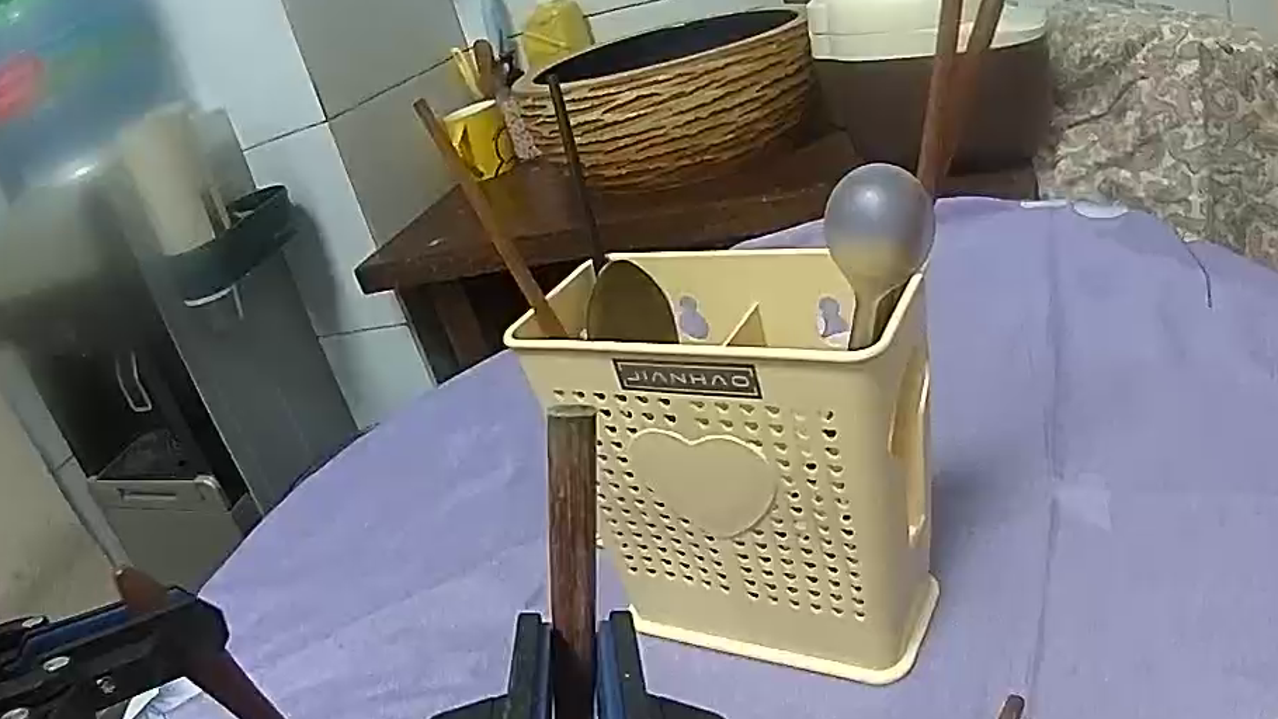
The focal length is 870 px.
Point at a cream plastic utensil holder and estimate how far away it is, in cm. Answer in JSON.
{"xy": [760, 455], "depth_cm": 27.7}
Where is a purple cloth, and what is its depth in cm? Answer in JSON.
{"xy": [1212, 518], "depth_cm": 31.0}
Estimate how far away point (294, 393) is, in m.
1.178
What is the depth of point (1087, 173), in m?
0.689
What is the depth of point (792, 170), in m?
0.861
